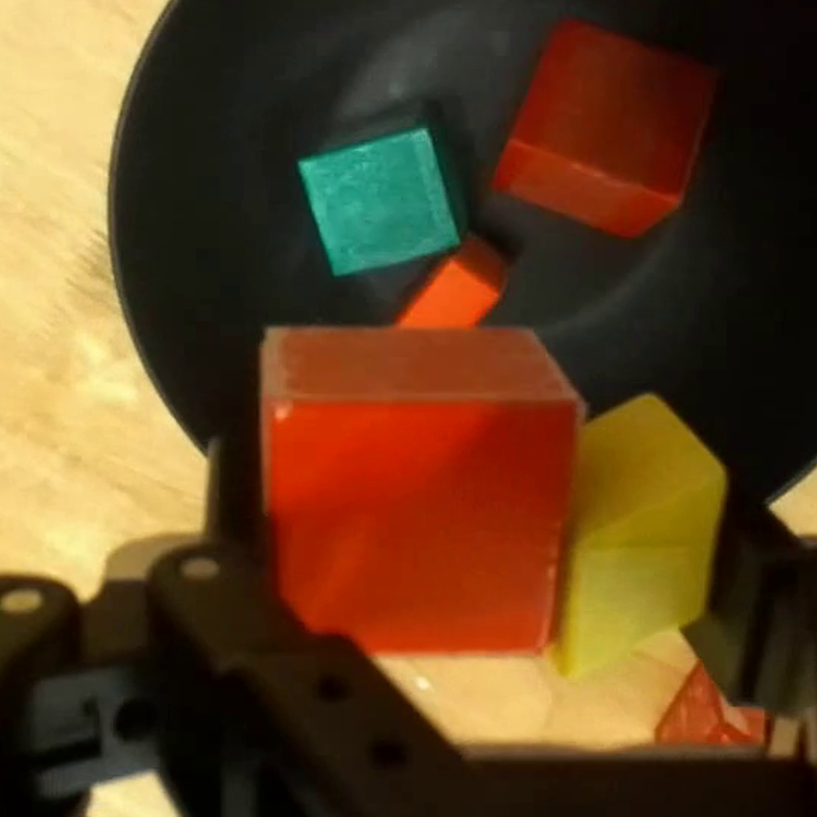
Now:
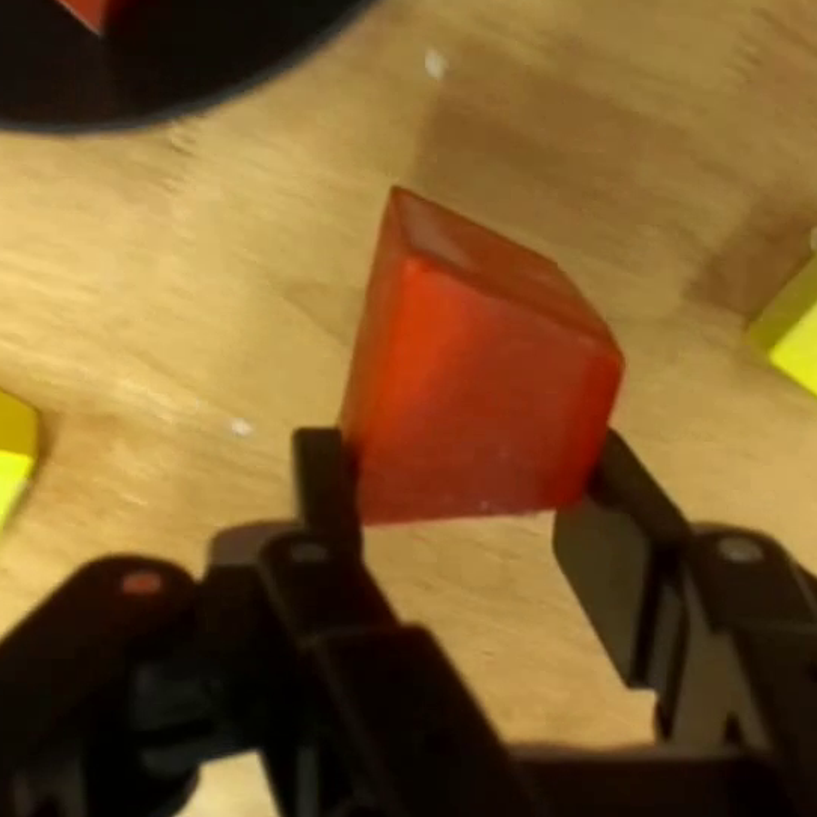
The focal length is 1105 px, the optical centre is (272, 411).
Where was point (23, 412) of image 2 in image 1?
hidden
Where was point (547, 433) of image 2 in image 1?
moved
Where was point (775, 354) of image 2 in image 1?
out of view
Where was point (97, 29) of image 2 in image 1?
hidden
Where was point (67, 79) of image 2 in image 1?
hidden
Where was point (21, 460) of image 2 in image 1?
hidden
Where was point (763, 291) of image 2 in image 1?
out of view
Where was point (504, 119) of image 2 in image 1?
hidden
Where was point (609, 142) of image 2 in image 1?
hidden
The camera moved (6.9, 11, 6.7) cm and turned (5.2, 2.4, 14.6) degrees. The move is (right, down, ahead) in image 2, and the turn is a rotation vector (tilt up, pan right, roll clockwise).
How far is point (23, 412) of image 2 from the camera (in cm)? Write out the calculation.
In image 1: hidden, so can't triangulate
Depth by eye ≈ 29.9 cm
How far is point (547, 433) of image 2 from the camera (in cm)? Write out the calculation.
In image 1: it moved, so can't triangulate
Depth by eye ≈ 15.0 cm
